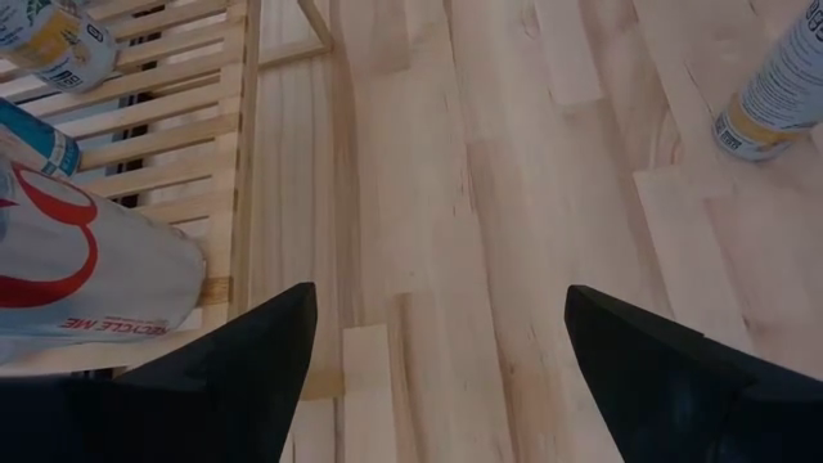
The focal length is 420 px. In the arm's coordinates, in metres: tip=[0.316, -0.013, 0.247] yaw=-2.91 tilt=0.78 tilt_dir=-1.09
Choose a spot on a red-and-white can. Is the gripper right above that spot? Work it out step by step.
Red-and-white can: at (104, 270)
Where the gripper would land: (505, 379)
Offset right in the image ≈ -0.142 m
Offset up in the image ≈ 0.027 m
Image right, in the arm's axes = (cos(yaw), sin(yaw)) = (cos(-2.91), sin(-2.91)) = (-0.973, -0.230)
Image up, in the arm's axes = (-sin(yaw), cos(yaw)) = (0.230, -0.973)
Move = offset right × image right + offset up × image up = -0.142 × (-0.973, -0.230) + 0.027 × (0.230, -0.973) = (0.144, 0.006) m
Target = tip + move = (0.316, -0.013) + (0.144, 0.006) = (0.460, -0.007) m
Distance to move = √(0.144² + 0.006²) = 0.144 m
Lined up (within 0.02 m)? 0.144 ≥ 0.02, so no
